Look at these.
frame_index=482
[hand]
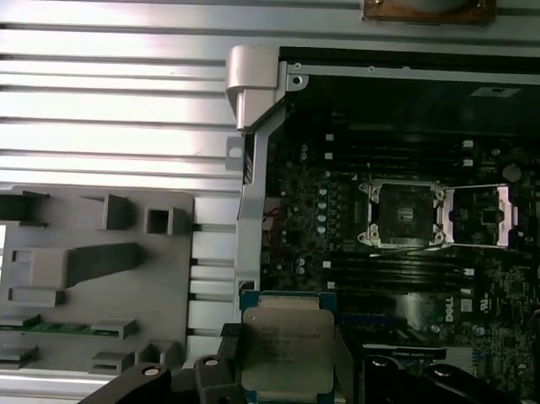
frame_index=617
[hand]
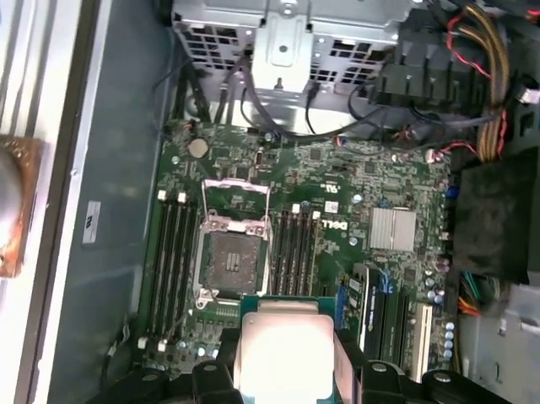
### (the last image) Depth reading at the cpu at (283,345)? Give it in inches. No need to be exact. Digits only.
6

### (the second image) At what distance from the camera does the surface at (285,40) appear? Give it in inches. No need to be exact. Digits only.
11

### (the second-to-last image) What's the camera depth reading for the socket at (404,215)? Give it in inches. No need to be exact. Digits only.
14

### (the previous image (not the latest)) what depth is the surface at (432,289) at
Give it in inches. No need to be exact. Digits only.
14

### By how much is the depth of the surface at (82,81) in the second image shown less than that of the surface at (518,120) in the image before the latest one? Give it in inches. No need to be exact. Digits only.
4

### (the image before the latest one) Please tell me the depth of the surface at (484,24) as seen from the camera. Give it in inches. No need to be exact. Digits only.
16

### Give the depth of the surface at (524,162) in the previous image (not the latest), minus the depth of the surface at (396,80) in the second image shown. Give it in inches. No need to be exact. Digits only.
3

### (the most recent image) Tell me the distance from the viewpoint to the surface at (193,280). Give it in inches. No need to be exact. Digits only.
14

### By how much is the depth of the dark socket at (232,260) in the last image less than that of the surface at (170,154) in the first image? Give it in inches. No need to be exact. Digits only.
2

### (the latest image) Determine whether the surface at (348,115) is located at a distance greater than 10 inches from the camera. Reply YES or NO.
YES

